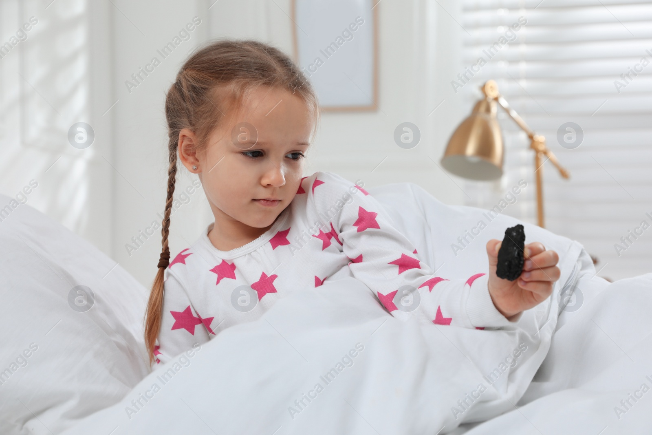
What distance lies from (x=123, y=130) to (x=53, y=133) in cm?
35

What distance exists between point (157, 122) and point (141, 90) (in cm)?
11

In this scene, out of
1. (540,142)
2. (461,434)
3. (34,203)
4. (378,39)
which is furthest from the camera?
(378,39)

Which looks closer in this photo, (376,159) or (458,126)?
(458,126)

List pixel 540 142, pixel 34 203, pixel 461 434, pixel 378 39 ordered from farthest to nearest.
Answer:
pixel 378 39, pixel 540 142, pixel 34 203, pixel 461 434

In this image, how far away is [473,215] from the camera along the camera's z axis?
0.88 meters

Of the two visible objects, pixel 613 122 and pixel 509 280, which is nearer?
pixel 509 280

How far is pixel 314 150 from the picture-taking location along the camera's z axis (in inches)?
67.1

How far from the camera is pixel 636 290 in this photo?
1.93ft

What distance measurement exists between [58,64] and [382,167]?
105 cm

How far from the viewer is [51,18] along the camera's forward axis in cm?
143

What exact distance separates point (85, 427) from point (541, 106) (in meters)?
1.81

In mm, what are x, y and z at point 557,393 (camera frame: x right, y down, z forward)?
(212, 161, 472)

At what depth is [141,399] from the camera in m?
0.48

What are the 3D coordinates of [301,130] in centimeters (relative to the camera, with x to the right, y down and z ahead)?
(-4, -13, 76)

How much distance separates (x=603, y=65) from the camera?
1.83 meters

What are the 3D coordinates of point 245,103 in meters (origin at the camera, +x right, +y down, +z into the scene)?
(-0.12, -0.17, 0.76)

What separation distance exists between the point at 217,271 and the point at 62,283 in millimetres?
232

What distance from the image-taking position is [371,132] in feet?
5.94

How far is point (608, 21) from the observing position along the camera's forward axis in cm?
183

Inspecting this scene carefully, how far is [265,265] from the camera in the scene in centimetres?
81

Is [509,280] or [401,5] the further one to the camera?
[401,5]

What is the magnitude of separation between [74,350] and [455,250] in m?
0.56
